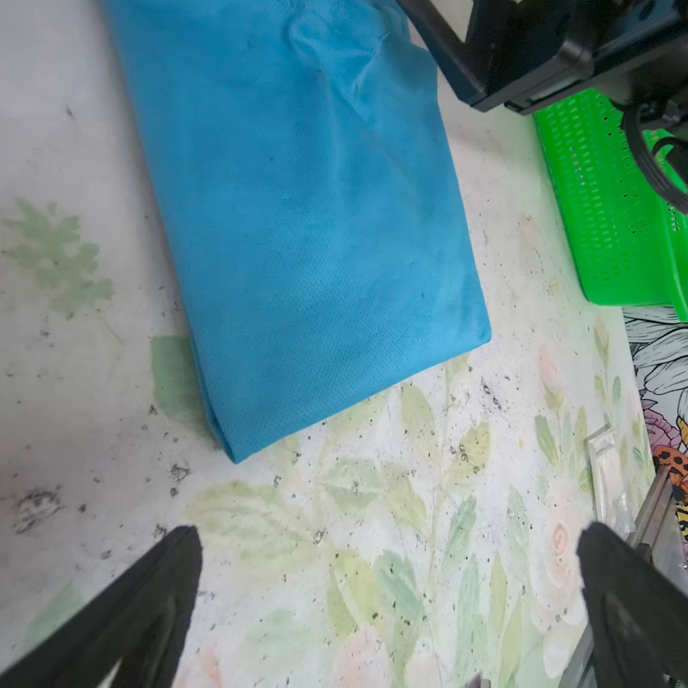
(1) Where does the bright green perforated plastic tray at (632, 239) sit laterally compared with the fingertips? Reply in plain English.
Solution: Looks like 24.2 centimeters right.
(2) Forward gap along the tool axis between gripper tips and the bright green perforated plastic tray? Reply in plain English.
Solution: 33.0 centimeters in the pointing direction.
(3) how far is the blue cloth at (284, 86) off the gripper line vertically in the hand cam
Reply in plain English.
Solution: The blue cloth is 9.8 centimeters up.
(4) Estimate the camera's range to the blue cloth. Reply in plain English.
Solution: That's 15.8 centimeters.
